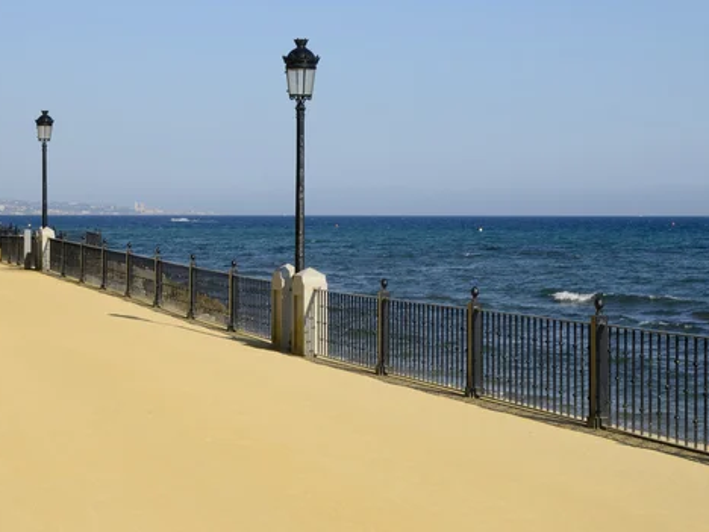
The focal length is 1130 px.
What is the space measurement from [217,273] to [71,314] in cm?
298

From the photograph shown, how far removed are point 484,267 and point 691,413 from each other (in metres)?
51.3

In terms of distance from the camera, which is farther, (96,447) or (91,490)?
(96,447)

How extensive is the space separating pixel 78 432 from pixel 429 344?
21.3 ft

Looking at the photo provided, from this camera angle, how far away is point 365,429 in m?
11.4

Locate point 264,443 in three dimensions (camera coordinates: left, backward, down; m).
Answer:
(0.83, -10.45, 1.63)

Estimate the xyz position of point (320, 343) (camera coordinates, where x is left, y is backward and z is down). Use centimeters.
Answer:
(52, -1742, 119)

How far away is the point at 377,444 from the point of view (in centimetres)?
1062

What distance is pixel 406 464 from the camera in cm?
978

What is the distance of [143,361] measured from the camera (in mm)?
15723

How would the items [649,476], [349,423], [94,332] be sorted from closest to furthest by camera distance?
[649,476] < [349,423] < [94,332]

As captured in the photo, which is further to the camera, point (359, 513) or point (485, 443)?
point (485, 443)

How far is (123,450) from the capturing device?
9.95 meters

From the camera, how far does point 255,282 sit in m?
19.7

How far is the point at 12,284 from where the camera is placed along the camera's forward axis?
96.0 ft

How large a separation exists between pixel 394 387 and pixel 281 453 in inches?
183

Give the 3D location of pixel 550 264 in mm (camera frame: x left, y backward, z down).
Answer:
(-12938, -74636, -99)

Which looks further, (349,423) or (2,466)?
(349,423)

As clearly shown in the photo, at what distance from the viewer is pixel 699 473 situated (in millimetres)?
10058

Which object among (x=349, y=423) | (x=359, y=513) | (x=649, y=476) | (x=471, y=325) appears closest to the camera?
(x=359, y=513)

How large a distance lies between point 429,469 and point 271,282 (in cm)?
929

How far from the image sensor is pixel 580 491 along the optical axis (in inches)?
356

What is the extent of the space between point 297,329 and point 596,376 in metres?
6.46
